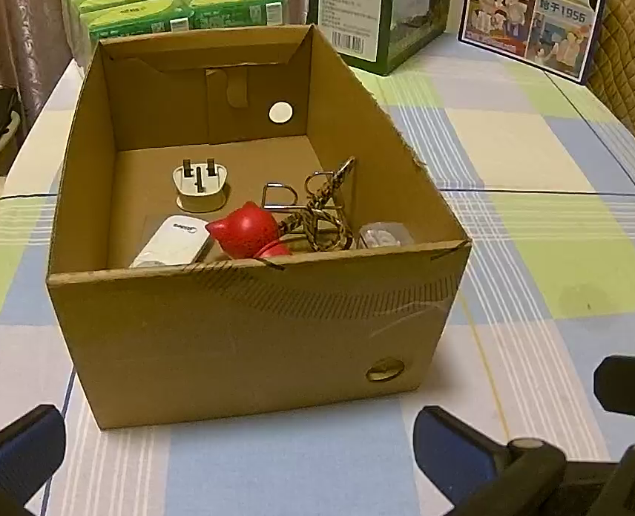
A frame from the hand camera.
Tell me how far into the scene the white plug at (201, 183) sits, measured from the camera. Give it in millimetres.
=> Maybe 479 mm.
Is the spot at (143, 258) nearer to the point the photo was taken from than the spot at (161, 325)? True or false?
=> False.
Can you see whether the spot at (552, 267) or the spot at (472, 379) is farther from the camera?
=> I'd go with the spot at (552, 267).
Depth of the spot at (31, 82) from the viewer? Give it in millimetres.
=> I'd estimate 1587 mm.
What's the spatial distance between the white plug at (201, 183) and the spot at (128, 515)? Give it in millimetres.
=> Around 295 mm, point to point.
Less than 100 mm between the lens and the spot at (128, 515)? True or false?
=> False.
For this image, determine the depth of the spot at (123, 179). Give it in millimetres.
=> 509 mm, roughly.
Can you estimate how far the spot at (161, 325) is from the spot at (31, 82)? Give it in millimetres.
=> 1696 mm
